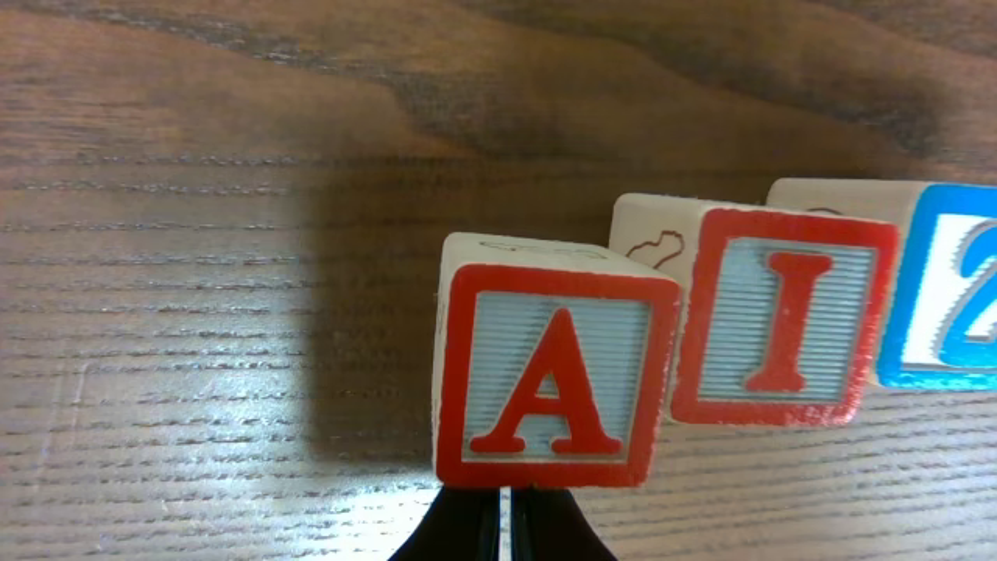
Is the stray block near (937, 349) at a distance of less than 50 mm from the tips of the gripper fingers? Yes or no? No
